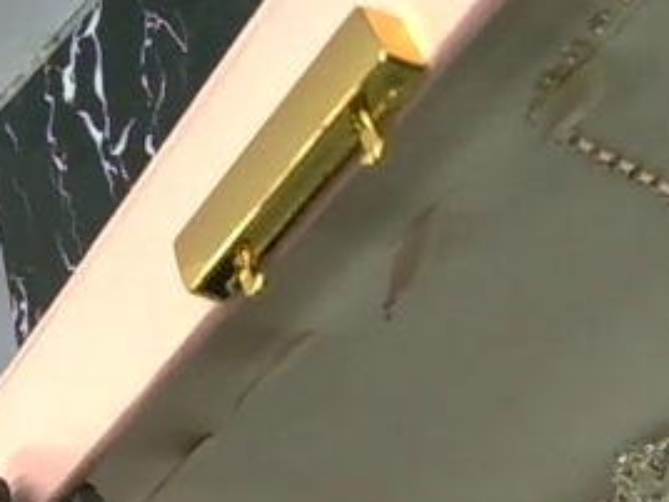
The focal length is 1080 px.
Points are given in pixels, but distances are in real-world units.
distance from the spot at (350,98) to the spot at (532,233)? Answer in a sentence.
Answer: They're about 2.3 in apart.
What's the depth of the spot at (343,338) in this frame? Tell me briefly.
Answer: Approximately 6.1 in.
How far does the spot at (136,141) lie from the point of view of this shot? Answer in a sentence.
Answer: It's 21.1 in away.
Range to the spot at (545,183)? Tell me briefly.
Answer: Maybe 5.7 in.
From the camera, how far is the spot at (655,43)? Tell me briefly.
Answer: Around 5.2 in.
